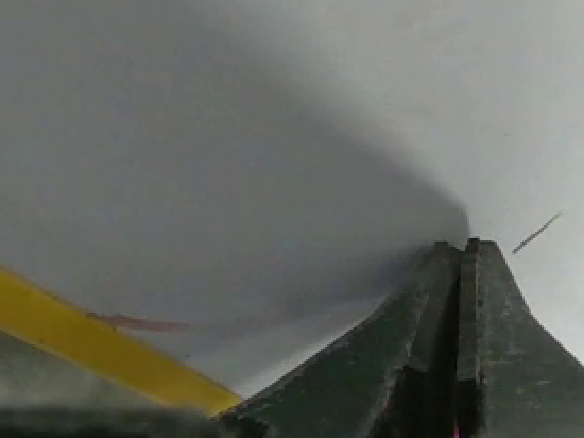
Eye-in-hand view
Which is nearer to the camera, would you say: the spot at pixel (555, 56) or the spot at pixel (243, 7)?
A. the spot at pixel (555, 56)
B. the spot at pixel (243, 7)
Answer:
B.
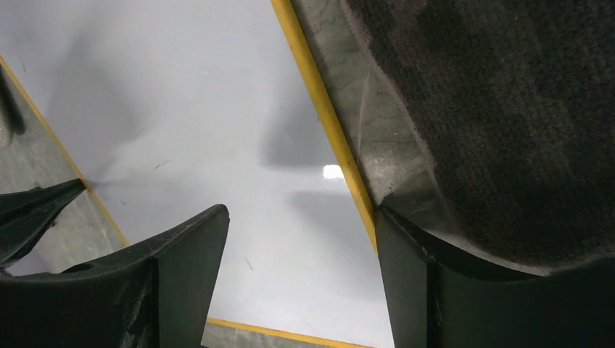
Which is nearer to the camera, would you say: the spot at pixel (287, 133) or the spot at pixel (381, 241)?
A. the spot at pixel (381, 241)
B. the spot at pixel (287, 133)
Answer:
A.
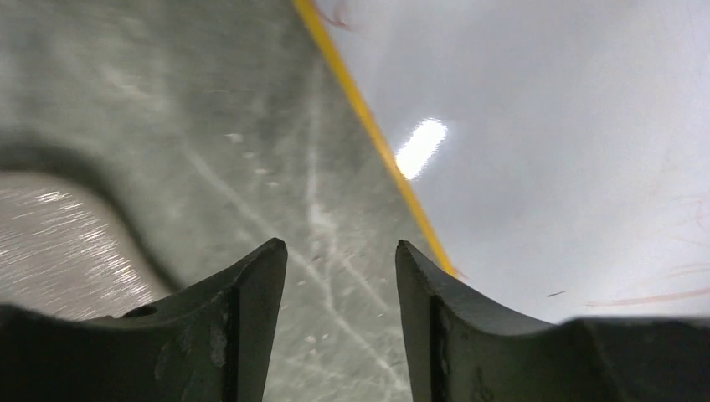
Which is nearer to the camera, would you say: the spot at pixel (196, 32) or the spot at pixel (162, 235)?
A. the spot at pixel (162, 235)
B. the spot at pixel (196, 32)
Answer:
B.
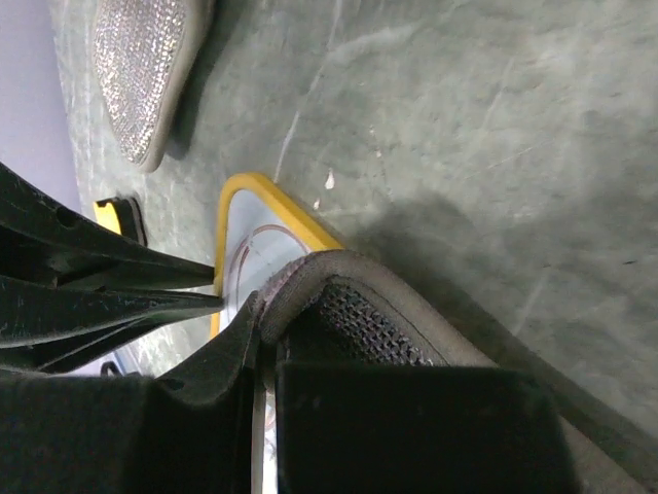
Which is nearer to the camera, would you say: the spot at pixel (182, 21) or the spot at pixel (408, 347)?
A. the spot at pixel (182, 21)
B. the spot at pixel (408, 347)
Answer:
B.
